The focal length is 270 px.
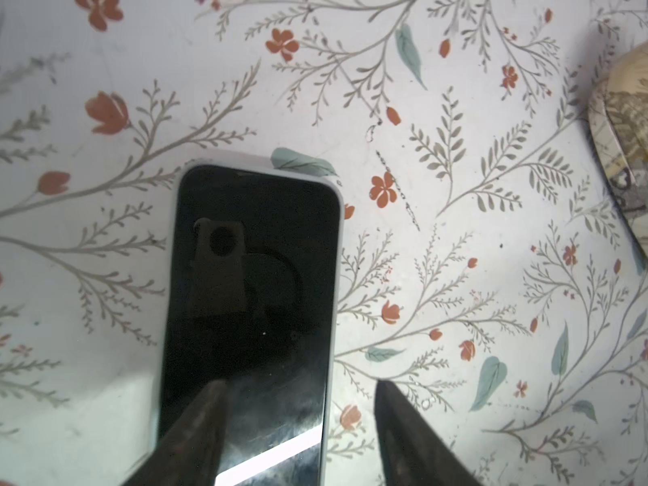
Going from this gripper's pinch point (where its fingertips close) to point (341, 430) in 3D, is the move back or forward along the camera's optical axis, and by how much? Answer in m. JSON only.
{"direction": "forward", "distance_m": 0.036}

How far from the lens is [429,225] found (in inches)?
5.76

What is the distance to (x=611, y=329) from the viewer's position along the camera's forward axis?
0.194m

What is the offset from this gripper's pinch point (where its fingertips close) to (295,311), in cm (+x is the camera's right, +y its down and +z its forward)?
(-0.6, -2.2, 2.1)

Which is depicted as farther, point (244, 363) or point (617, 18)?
point (617, 18)

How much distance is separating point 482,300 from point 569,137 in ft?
0.367

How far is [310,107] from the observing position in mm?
123

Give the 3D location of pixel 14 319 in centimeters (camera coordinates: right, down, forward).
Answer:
(-11.0, 2.6, 8.9)

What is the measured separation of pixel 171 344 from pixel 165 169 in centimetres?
6.4

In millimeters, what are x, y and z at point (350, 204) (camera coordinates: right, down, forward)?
(12, -17, 131)

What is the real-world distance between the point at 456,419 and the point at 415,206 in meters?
0.111

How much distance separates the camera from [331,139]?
12.7cm

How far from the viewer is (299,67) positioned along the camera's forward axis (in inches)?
4.76

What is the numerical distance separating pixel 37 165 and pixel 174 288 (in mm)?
63

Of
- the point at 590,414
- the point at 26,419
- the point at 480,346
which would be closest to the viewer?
the point at 26,419

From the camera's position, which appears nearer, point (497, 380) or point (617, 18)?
point (497, 380)

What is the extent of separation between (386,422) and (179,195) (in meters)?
0.102

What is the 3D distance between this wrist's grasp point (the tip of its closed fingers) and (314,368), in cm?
2.6

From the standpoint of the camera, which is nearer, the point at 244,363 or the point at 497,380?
the point at 244,363

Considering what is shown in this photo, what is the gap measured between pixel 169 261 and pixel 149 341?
3.1 centimetres

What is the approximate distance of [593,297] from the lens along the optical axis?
18.9cm

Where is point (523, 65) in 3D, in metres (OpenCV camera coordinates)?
(0.114, -0.096, 0.165)

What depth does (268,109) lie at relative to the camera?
0.117 m

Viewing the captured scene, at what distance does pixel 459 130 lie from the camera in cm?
15.1

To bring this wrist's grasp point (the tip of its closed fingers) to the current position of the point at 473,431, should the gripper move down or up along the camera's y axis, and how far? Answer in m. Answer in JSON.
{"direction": "down", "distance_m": 0.049}

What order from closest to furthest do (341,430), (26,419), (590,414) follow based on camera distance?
(26,419) → (341,430) → (590,414)

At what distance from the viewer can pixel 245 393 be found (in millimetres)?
109
